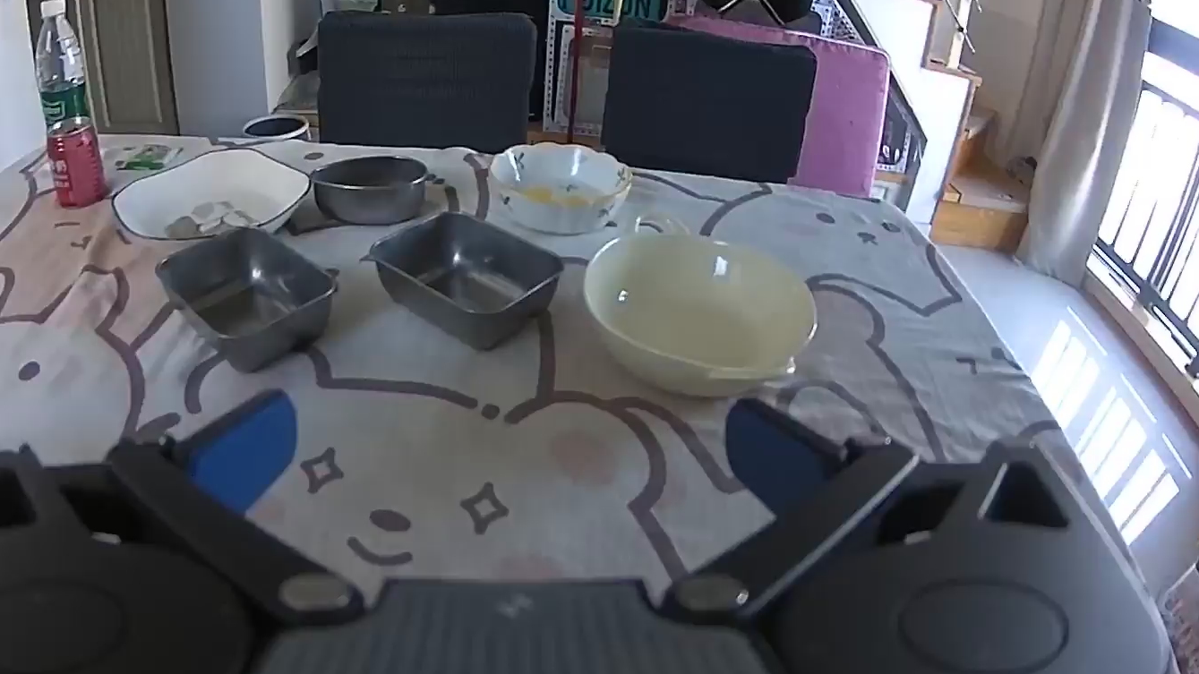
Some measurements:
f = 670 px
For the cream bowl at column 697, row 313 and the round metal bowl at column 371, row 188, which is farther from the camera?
round metal bowl
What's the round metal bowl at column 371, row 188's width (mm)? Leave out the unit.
114
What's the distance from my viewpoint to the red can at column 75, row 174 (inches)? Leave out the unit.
25.2
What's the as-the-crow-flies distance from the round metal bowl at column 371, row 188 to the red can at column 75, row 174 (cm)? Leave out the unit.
36.2
